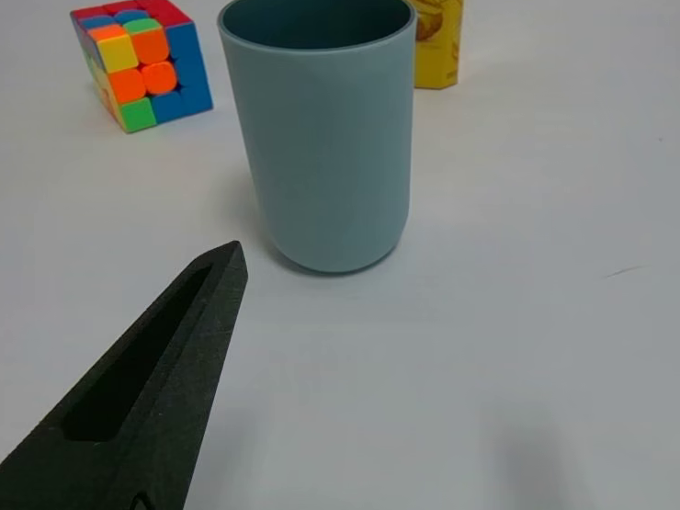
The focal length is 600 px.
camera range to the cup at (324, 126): 0.21 m.
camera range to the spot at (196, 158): 0.35 m.
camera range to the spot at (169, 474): 0.09 m.
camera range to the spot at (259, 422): 0.21 m.
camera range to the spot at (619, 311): 0.24 m.
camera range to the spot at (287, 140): 0.22 m.
